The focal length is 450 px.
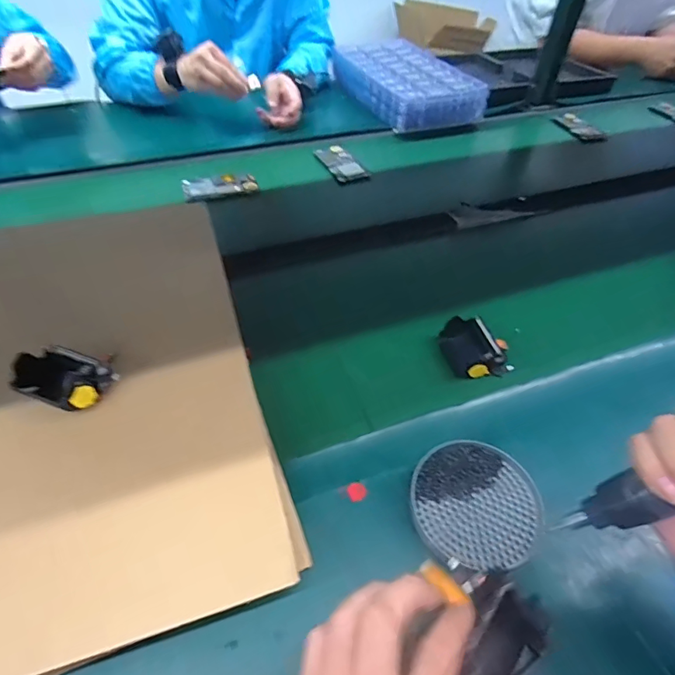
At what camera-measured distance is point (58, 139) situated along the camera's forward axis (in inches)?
40.74

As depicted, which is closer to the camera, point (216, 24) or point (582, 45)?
point (216, 24)

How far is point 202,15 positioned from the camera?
3.363ft

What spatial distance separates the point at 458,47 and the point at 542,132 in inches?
51.60

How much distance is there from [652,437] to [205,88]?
0.924 m

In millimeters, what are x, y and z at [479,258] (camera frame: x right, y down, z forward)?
(252, -139, 800)

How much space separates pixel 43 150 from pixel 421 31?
1.894m

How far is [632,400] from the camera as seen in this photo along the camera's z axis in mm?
517

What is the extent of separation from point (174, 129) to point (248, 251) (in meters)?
0.522

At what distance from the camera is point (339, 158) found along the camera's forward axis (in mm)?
865

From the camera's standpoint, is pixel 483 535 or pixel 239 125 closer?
pixel 483 535

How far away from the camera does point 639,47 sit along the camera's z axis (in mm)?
1197

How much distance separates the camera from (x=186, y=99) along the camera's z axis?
108.2 cm

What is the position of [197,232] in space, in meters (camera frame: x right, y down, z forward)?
(-0.248, -0.187, 0.797)

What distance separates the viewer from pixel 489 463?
0.432m

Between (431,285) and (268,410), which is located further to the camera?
(431,285)

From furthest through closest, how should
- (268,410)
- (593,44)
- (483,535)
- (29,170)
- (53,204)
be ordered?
1. (593,44)
2. (29,170)
3. (53,204)
4. (268,410)
5. (483,535)

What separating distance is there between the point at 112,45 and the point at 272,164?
0.455 m

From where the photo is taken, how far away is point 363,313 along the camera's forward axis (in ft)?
2.847

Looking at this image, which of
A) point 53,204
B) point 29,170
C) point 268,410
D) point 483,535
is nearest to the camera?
point 483,535

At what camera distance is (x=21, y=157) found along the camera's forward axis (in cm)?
103.7

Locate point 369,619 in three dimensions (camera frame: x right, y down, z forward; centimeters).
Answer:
(1.7, 14.8, 23.6)

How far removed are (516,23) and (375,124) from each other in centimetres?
77.4
